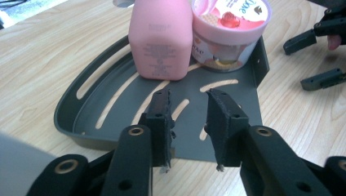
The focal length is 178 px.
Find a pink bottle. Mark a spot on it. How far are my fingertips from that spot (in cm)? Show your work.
Where the fingertips would meet: pixel (188, 109), depth ≈ 11.4 cm
Pink bottle: pixel (161, 38), depth ≈ 17.7 cm
Forward = object depth - fingertip depth = 17.7 - 11.4 = 6.3 cm
Right of the fingertips ≈ -2.2 cm
Down from the fingertips ≈ -6.7 cm
Straight-line distance = √(forward² + right² + down²) = √(6.3² + (-2.2)² + (-6.7)²) = 9.5 cm
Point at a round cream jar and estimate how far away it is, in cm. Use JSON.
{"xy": [228, 34], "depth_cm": 19.4}
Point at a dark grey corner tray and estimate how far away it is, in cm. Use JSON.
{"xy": [85, 122], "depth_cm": 20.9}
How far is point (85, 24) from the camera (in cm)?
31.0
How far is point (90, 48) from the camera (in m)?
0.277
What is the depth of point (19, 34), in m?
0.293
